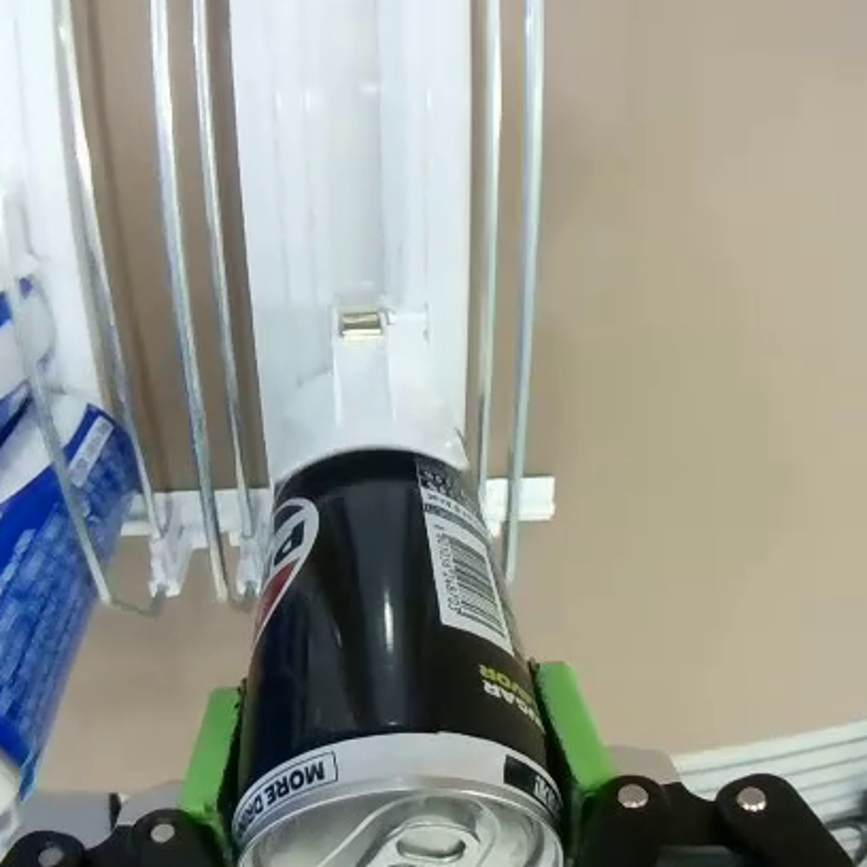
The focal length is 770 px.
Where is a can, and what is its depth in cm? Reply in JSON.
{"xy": [398, 810], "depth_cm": 10.2}
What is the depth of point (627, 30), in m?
0.19
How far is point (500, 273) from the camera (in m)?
0.23
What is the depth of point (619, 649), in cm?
30.9
